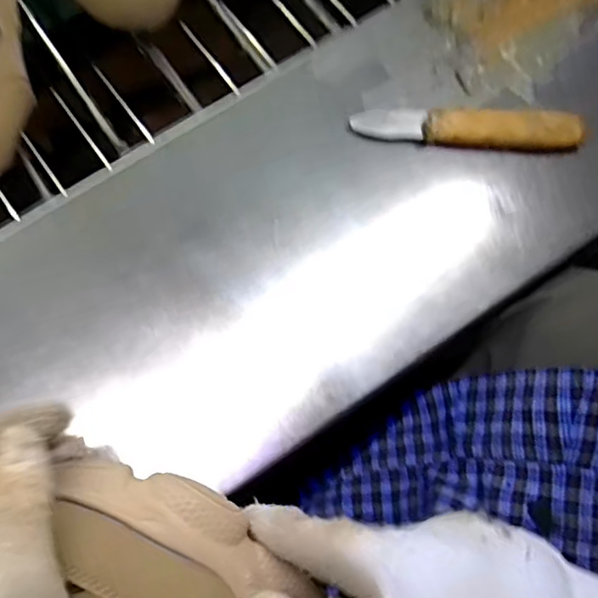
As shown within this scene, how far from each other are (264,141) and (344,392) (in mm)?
185

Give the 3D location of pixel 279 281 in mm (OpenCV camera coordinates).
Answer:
(-17, -11, 435)

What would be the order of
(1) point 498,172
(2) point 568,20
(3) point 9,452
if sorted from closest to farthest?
(3) point 9,452, (1) point 498,172, (2) point 568,20

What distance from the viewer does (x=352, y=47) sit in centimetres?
49.9

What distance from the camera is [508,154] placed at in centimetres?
48.6

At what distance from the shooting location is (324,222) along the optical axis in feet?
1.492

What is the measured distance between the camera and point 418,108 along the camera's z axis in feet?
1.597

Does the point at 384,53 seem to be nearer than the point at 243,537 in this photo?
No

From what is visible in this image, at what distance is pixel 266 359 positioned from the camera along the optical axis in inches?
16.26

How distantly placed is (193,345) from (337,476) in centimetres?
18.5

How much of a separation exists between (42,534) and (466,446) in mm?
312

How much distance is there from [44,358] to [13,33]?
0.259 m

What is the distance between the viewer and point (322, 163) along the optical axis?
0.464 meters

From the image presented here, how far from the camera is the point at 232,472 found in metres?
0.383

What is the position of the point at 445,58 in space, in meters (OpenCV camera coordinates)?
(0.107, -0.183, 0.514)

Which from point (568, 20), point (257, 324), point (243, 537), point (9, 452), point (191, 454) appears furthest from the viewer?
point (568, 20)

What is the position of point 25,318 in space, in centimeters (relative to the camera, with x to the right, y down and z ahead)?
(-18.2, 1.3, 38.9)

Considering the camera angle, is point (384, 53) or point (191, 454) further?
point (384, 53)

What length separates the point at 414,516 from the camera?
46.3 cm

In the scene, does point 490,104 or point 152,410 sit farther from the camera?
point 490,104

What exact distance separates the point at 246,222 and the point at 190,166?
5.4 centimetres

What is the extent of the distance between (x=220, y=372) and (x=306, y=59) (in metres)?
0.256

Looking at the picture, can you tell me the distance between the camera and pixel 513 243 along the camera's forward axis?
1.519 ft
